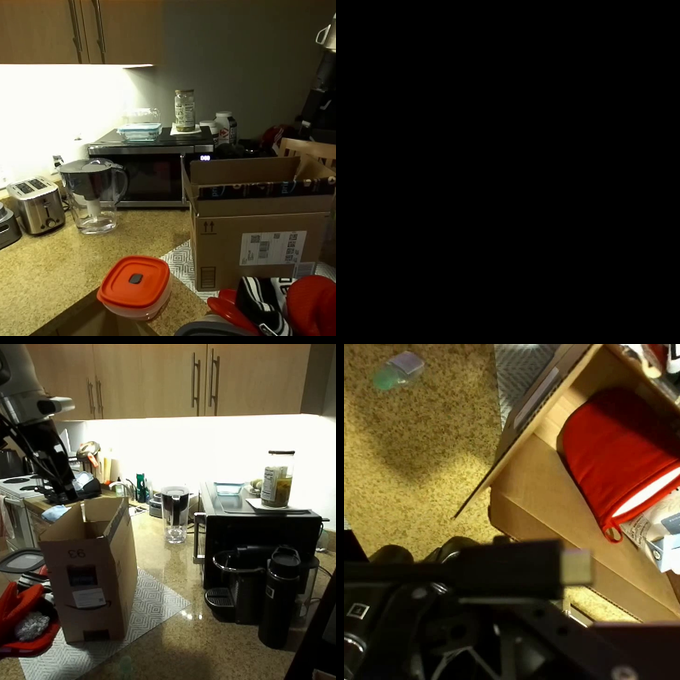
### Pick the farther one: point (371, 415) or the red oven mitt at (619, 444).
point (371, 415)

### distance camera the open cardboard box at (542, 484)
42.9cm

### Compare the depth of point (461, 407) and point (431, 524). Which is farther?
point (431, 524)

### How much distance lies between the red oven mitt at (619, 444) and the open cardboard box at (542, 484), point to point?
11.8cm

### Give the depth of point (385, 651) relative to the camera.
8.8cm

### From this vantage point, how far off is point (485, 420)?
56.1cm

